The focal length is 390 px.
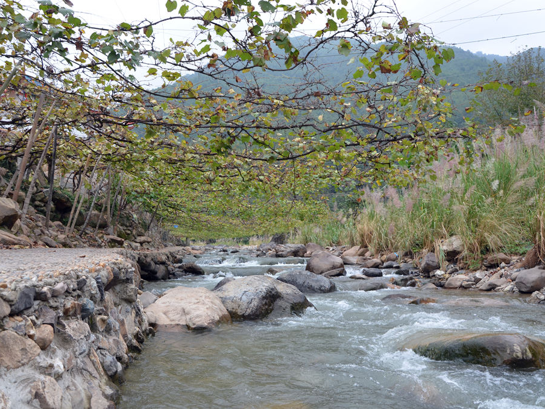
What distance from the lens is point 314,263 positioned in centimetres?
1095

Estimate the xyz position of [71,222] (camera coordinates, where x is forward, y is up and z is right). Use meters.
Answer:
(9.97, -0.46, -5.22)

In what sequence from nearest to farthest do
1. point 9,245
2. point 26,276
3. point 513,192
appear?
point 26,276
point 9,245
point 513,192

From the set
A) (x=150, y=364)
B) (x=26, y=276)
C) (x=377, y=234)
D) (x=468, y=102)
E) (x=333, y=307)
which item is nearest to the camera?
(x=26, y=276)

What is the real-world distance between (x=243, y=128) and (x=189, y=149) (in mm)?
2259

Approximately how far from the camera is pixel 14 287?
7.05 ft

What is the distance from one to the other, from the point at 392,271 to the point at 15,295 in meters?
8.71

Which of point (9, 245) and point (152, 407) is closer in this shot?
point (152, 407)

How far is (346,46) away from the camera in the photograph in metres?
3.07

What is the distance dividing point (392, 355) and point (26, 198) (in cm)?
643

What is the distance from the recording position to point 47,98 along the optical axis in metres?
6.33

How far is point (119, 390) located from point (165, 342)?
4.74 feet

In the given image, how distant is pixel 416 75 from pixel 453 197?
644cm

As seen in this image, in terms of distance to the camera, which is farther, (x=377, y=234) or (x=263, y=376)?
(x=377, y=234)

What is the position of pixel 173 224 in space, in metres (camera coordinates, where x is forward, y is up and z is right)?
(26.18, -1.33, -6.72)

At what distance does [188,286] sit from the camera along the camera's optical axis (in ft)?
30.7

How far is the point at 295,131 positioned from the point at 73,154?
6.24 meters

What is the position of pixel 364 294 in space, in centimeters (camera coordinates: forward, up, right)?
(769, -176, 180)

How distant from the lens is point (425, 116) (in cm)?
470

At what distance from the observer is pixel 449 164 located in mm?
9697

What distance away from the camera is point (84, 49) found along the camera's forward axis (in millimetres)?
3669

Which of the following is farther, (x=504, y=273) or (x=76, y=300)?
(x=504, y=273)

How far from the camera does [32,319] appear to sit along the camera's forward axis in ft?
7.17
